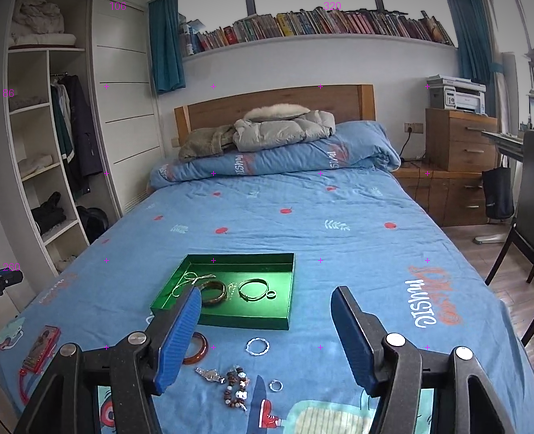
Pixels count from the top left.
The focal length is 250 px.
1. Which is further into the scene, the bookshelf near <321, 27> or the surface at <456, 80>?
the bookshelf near <321, 27>
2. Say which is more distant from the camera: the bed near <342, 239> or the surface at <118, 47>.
the surface at <118, 47>
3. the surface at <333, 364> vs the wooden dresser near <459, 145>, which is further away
the wooden dresser near <459, 145>
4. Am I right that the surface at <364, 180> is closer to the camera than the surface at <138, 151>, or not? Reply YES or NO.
YES
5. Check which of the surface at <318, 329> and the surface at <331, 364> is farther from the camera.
the surface at <318, 329>
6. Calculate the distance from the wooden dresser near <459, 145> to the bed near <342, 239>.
approx. 1.348 m
